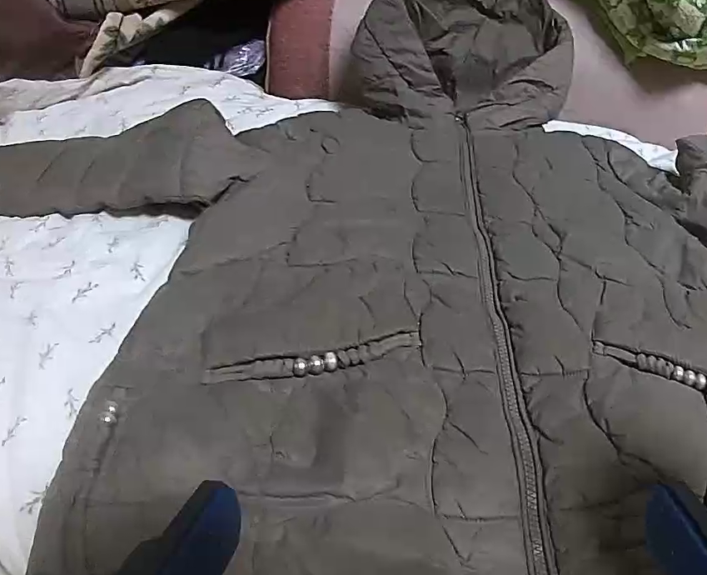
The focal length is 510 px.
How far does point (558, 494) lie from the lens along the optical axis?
234 millimetres

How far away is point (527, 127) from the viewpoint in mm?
618

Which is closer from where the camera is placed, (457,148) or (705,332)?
(705,332)

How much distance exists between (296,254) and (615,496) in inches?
10.93

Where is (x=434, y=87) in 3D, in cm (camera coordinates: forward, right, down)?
(60.4, 9.3, -25.3)

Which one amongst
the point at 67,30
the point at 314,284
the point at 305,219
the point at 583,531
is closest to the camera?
the point at 583,531

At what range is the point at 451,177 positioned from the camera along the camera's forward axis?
50.4cm

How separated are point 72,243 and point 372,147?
326mm

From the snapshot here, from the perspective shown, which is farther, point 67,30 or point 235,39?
point 235,39

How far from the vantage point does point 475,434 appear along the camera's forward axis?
0.869ft

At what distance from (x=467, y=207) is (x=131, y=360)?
317mm

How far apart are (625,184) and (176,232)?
47.8 cm

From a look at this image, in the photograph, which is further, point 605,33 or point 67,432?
point 605,33

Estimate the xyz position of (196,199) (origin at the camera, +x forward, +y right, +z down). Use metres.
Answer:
(0.453, -0.145, -0.081)

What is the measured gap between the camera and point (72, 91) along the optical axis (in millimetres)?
687

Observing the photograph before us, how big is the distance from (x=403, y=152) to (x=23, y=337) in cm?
41.3

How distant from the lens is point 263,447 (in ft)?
0.855

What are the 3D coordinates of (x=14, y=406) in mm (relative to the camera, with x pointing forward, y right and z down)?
(301, -247, 74)

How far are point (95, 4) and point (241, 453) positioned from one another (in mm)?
794

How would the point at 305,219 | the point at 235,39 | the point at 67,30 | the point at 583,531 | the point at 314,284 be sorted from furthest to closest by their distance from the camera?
the point at 235,39 > the point at 67,30 > the point at 305,219 > the point at 314,284 > the point at 583,531

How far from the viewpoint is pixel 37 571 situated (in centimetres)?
20.3

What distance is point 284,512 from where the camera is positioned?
22.9cm

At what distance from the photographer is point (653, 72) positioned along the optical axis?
65.6cm
